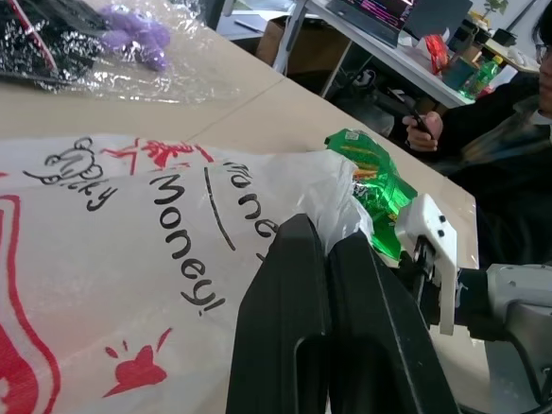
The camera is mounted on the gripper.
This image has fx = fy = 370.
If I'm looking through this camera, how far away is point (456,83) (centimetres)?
126.4 cm

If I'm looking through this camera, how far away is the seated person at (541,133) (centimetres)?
86.6 cm

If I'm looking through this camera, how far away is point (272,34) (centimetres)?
151.5 cm

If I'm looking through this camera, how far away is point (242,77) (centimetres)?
56.9 cm

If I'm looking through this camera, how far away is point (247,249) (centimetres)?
11.0 cm

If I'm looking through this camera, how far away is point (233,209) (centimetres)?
11.4 cm

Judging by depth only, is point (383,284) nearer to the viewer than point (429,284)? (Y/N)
Y

